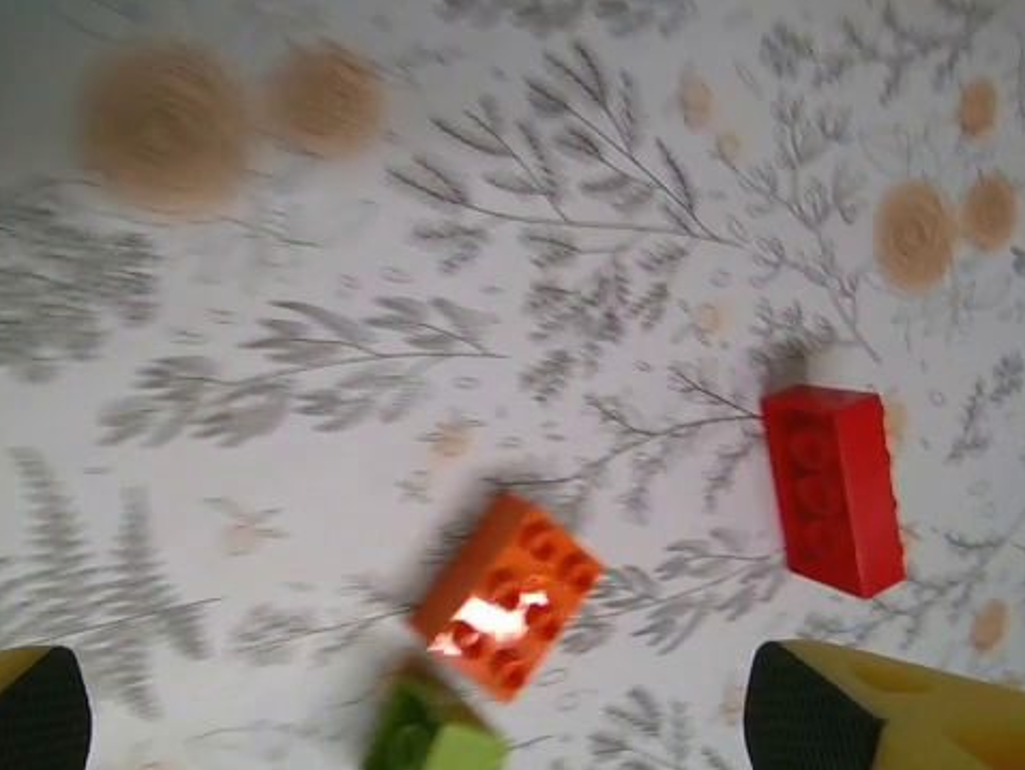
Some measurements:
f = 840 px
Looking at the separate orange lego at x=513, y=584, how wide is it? about 1.4 inches
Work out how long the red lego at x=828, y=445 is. about 2.6 inches
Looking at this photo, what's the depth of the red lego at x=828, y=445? about 10.2 inches
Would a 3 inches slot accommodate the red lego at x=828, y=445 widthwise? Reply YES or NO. YES
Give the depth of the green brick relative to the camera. about 8.3 inches
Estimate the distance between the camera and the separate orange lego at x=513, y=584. about 8.8 inches
